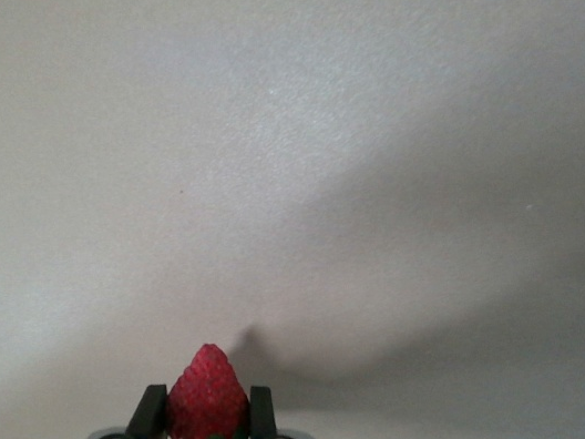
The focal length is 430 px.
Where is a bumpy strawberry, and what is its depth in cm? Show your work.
Pixel: (205, 407)
Edges: (166, 404), (248, 404)
Size in pixels = 248 - 166 = 82 px
True size ~ 2.7 cm
Depth = focal length * true size / size in pixels = 430 * 2.7 / 82 = 14.2 cm
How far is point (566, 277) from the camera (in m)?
0.13
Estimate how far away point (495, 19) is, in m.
0.12
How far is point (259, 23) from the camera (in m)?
0.15
